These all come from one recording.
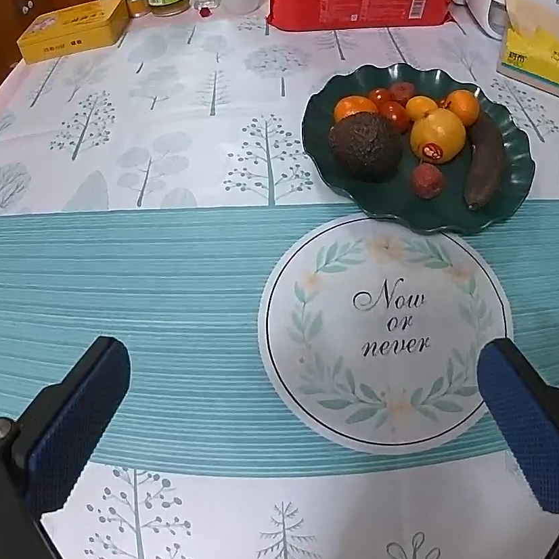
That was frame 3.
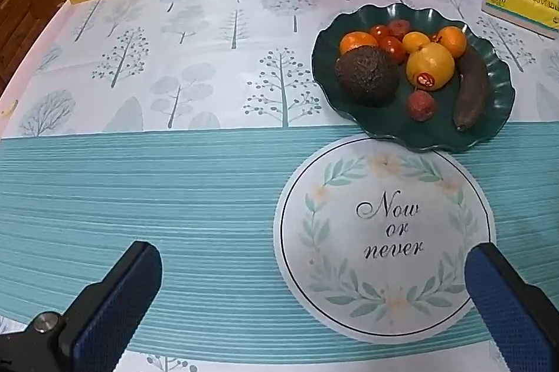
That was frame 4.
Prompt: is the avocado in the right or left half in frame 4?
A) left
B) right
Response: B

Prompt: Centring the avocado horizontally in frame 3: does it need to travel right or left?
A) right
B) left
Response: B

